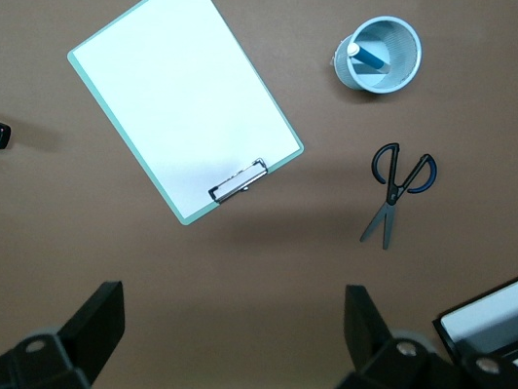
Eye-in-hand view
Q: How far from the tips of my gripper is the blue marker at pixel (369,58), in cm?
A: 38.2 centimeters from the fingertips.
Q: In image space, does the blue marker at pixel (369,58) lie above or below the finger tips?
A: The blue marker at pixel (369,58) appears above the finger tips in the picture.
